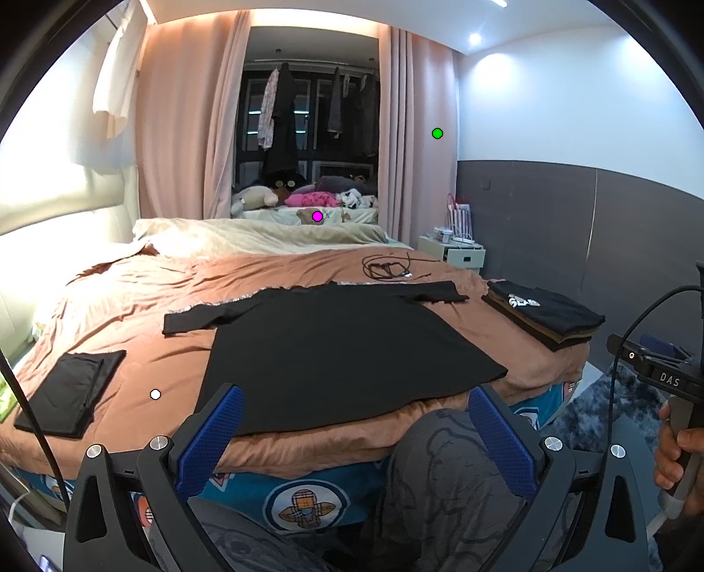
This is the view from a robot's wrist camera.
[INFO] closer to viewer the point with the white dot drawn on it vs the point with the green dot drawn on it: The point with the white dot drawn on it
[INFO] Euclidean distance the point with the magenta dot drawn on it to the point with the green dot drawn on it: 4.0 feet
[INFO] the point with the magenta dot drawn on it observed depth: 6.3 feet
